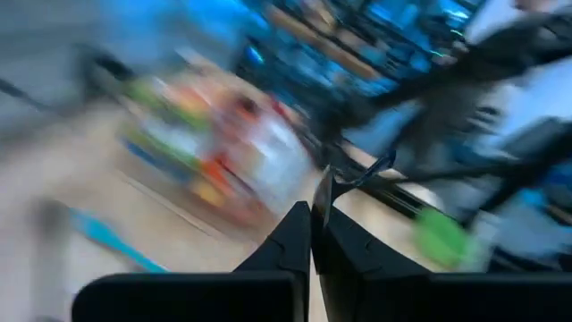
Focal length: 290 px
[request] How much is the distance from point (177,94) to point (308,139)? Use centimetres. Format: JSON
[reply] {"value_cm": 33.1}
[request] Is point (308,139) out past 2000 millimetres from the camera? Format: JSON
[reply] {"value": false}
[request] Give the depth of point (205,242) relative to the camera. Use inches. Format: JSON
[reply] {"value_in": 14.5}
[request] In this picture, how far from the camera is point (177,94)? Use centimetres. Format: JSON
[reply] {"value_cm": 36.7}
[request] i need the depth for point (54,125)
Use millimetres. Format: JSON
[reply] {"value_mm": 391}
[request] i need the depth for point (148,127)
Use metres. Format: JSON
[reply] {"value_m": 0.359}
